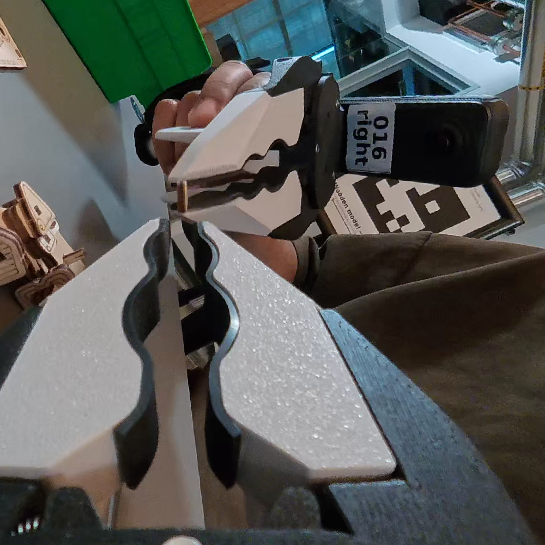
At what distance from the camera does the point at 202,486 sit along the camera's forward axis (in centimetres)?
27.9

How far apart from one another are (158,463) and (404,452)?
0.580 ft

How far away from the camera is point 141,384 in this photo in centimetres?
7.4

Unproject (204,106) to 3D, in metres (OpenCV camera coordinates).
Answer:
(-0.036, -0.080, 0.208)

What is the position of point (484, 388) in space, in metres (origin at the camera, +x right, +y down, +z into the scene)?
(0.146, 0.084, 0.360)

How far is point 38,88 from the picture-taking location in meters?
0.242

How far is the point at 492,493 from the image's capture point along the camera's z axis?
70 mm

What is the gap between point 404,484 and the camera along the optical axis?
0.068 meters

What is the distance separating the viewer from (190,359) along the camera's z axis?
2.124 feet

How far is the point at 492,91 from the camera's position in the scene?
10.404ft

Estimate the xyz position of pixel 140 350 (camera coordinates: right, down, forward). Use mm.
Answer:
(-27, 15, 82)

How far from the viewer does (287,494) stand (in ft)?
0.204

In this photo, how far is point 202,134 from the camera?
0.165 metres
